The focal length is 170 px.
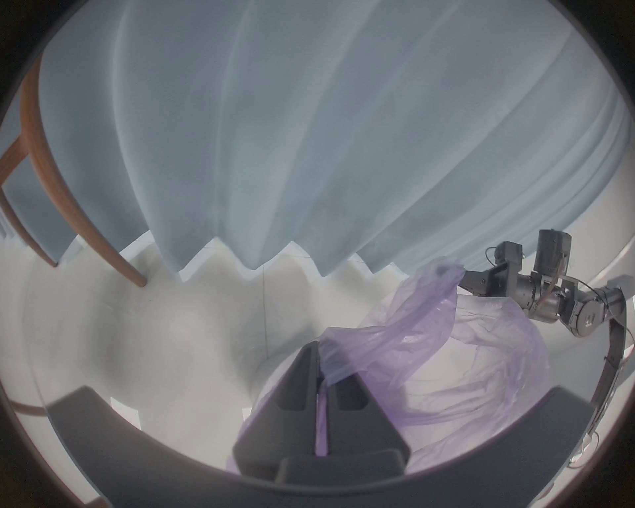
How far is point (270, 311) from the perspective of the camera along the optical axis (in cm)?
40.8

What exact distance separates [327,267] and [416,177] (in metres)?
0.288

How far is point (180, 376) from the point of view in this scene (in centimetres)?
24.0

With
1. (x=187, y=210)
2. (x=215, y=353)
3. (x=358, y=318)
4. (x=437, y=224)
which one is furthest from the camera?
(x=358, y=318)

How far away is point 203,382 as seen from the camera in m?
0.257

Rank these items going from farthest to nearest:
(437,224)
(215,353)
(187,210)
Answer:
(437,224) > (215,353) > (187,210)

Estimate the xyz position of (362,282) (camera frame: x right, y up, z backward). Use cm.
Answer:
(15.8, -9.9, -58.8)

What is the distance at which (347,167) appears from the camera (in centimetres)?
26.5

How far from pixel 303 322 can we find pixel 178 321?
0.992 feet

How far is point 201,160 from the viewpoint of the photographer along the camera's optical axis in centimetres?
19.8

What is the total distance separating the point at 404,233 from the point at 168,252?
1.784 ft

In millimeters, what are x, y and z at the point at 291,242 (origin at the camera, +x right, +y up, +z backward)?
(-80, 36, -525)

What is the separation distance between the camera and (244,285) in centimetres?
41.0

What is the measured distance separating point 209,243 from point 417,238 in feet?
1.819

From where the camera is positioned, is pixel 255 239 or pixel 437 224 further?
pixel 437 224

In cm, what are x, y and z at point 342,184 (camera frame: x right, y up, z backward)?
(4.3, 12.2, -28.7)

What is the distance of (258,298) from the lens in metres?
0.410

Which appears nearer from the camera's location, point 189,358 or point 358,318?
point 189,358

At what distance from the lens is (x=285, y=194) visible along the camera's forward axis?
0.767 feet

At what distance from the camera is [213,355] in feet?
0.971

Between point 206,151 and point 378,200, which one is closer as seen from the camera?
point 206,151

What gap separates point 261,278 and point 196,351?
0.234 m

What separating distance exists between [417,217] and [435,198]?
6.5 centimetres
